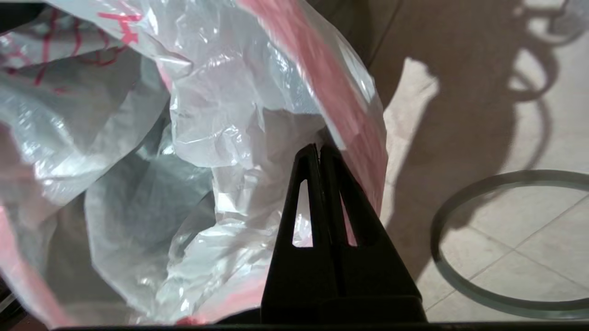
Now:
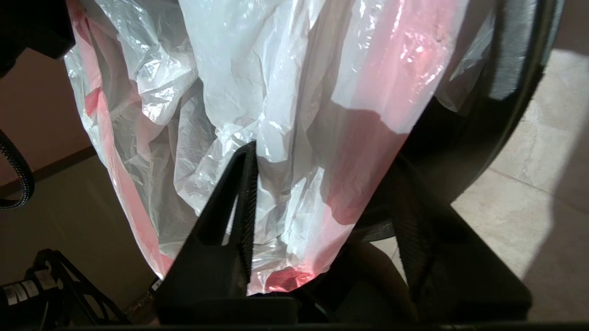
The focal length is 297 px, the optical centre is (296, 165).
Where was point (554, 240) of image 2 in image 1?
[399, 223]
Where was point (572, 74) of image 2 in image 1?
[413, 100]
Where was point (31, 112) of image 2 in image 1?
out of view
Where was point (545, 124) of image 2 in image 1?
[396, 135]
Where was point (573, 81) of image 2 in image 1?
[414, 105]
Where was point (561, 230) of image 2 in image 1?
[403, 215]
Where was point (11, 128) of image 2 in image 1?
out of view
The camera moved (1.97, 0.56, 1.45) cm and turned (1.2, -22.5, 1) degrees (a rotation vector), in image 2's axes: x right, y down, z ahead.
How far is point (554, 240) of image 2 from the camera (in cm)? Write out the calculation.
In image 1: (399, 223)
Lens distortion: small
With the camera's turn undone = (399, 223) rotated by (-1.2, 22.5, -1) degrees = (563, 242)
Disparity in x = 563 - 554 = 9 px, too small to triangulate
Depth ≈ 36.1 cm
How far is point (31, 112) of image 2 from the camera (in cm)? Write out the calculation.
In image 1: out of view, so can't triangulate
Depth ≈ 53.4 cm
